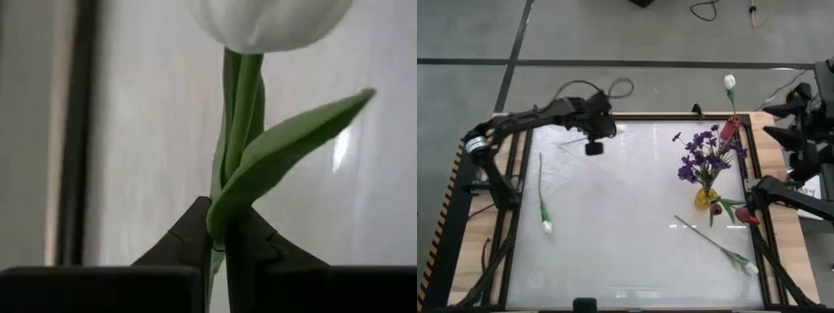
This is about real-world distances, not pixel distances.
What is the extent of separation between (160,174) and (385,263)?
183mm

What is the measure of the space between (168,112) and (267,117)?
3.22 inches

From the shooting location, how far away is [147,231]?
24.2 cm

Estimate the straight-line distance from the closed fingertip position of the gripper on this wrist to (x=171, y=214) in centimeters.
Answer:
13.7

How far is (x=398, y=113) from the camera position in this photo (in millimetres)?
209

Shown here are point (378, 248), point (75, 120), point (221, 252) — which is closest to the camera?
point (221, 252)

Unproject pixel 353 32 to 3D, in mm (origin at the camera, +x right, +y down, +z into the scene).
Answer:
(106, -91, 214)

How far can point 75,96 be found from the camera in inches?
9.55

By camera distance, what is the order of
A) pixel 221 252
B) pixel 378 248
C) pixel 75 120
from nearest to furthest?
pixel 221 252 → pixel 378 248 → pixel 75 120

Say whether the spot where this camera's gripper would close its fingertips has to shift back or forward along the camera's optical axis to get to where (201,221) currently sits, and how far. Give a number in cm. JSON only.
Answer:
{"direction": "back", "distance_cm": 2.8}

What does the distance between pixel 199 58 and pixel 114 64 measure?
0.08 metres

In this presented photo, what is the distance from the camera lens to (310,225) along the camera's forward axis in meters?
0.22

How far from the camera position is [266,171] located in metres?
0.09

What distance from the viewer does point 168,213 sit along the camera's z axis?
0.785ft

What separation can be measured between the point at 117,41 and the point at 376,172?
0.24 metres

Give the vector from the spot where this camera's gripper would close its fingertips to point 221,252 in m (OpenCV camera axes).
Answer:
(0.002, 0.012, -0.017)

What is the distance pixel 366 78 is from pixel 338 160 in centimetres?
6.2

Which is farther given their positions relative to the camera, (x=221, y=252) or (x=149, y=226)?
(x=149, y=226)

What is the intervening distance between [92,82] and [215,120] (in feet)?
0.39

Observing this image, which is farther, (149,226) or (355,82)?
(149,226)

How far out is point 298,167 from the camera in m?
0.22

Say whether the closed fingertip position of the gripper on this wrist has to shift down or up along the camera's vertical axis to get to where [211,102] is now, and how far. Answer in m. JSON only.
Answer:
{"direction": "up", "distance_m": 0.064}

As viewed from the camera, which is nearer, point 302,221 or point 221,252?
point 221,252

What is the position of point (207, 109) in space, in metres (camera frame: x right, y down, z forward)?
(-0.002, -0.038, 0.233)

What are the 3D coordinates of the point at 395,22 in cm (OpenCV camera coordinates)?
(13.3, -9.6, 20.9)

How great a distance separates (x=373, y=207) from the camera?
21.3cm

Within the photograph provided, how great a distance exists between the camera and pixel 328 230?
0.22 m
